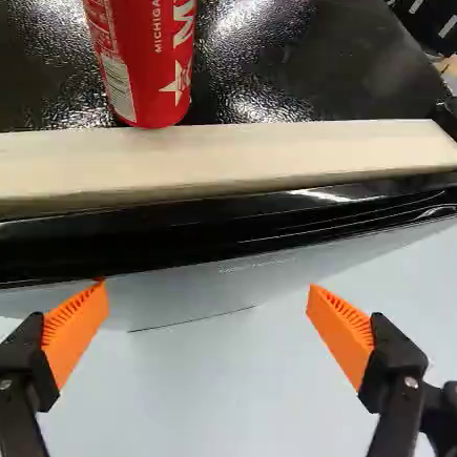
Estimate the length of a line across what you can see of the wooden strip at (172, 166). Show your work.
True size ≈ 5.5 cm
Edges: (169, 127), (176, 200)
Size in pixels = sqrt((176 - 169)^2 + (200 - 127)^2) = 73 px
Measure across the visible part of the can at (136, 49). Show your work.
True size ≈ 5.5 cm
Edges: (95, 49), (192, 49)
Size in pixels = 192 - 95 = 97 px
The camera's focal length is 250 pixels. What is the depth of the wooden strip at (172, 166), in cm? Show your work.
Depth = focal length * true size / size in pixels = 250 * 5.5 / 73 = 18.8 cm
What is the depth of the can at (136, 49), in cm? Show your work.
Depth = focal length * true size / size in pixels = 250 * 5.5 / 97 = 14.2 cm
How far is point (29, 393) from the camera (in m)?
0.101
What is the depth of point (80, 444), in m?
0.696
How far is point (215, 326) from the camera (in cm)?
88.7
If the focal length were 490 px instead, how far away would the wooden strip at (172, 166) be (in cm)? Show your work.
Depth = focal length * true size / size in pixels = 490 * 5.5 / 73 = 36.9 cm
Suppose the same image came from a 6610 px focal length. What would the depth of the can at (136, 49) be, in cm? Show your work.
Depth = focal length * true size / size in pixels = 6610 * 5.5 / 97 = 374.8 cm
